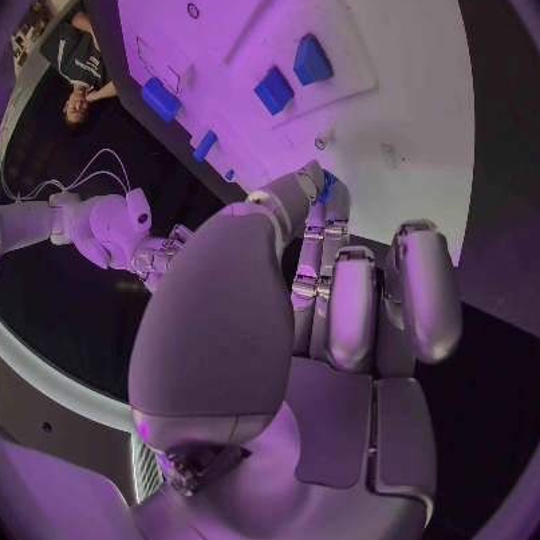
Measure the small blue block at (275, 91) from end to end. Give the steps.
Actual span ≈ 2.0 cm
Opposite edges: (265, 78), (285, 105)
Apparent span = √((285 - 265)² + (105 - 78)²) = 34 px
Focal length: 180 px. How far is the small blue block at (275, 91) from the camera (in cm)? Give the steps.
Depth = focal length × actual span / apparent span = 180 × 2.0 / 34 = 10.6 cm
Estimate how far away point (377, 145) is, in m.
0.114
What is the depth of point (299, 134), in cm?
15.6
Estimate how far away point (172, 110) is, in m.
0.215
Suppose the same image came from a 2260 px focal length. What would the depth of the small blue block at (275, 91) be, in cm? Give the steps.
Depth = focal length × actual span / apparent span = 2260 × 2.0 / 34 = 132.9 cm
